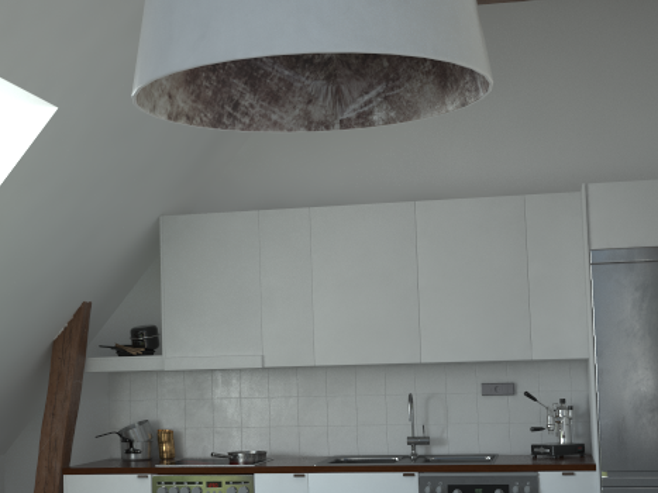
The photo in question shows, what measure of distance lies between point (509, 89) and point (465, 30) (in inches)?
209

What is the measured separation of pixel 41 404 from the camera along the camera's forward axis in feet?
25.6

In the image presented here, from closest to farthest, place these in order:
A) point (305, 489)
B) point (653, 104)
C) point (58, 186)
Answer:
point (58, 186) < point (305, 489) < point (653, 104)

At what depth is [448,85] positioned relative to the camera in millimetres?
2621

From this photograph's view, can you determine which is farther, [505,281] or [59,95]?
[505,281]

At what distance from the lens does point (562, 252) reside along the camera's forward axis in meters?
6.89

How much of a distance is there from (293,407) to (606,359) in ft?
6.46

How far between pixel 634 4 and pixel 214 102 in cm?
524

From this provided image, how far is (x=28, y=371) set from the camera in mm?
7192

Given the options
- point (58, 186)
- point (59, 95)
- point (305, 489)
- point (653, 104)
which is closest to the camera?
point (59, 95)

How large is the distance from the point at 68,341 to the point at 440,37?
5.34 m

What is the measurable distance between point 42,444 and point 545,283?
2998mm

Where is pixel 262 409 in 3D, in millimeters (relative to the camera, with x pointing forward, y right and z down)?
(7566, -403, 989)

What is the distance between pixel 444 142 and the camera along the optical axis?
7530 mm

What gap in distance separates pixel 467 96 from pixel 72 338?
501 centimetres

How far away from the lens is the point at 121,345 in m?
7.52

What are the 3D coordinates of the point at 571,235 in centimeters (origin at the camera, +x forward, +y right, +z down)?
(690, 131, -6)

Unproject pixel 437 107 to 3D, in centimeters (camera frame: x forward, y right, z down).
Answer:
(266, 23, -29)

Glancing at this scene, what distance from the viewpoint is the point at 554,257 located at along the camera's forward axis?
690 cm

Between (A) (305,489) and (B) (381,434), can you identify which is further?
(B) (381,434)

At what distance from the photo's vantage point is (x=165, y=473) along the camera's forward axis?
22.5ft

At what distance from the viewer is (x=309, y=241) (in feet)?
23.4

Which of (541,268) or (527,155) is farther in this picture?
(527,155)
